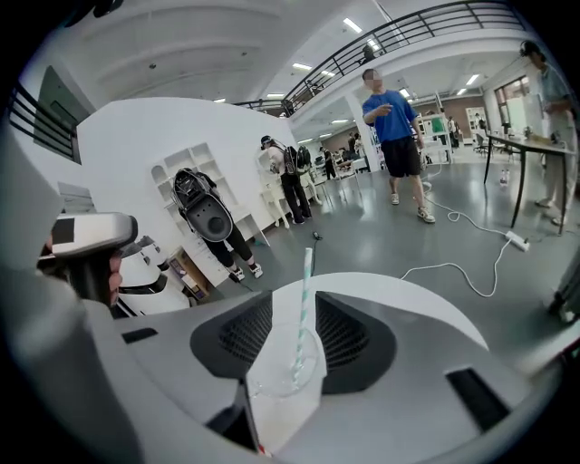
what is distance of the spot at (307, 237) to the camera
approx. 6 ft

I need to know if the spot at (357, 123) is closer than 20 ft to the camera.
yes

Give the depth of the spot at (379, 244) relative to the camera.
approx. 4 ft

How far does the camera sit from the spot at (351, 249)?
approx. 5 ft

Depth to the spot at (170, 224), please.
approx. 5 ft

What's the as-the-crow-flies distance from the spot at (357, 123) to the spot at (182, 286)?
approx. 17 ft

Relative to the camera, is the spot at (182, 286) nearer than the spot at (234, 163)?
yes

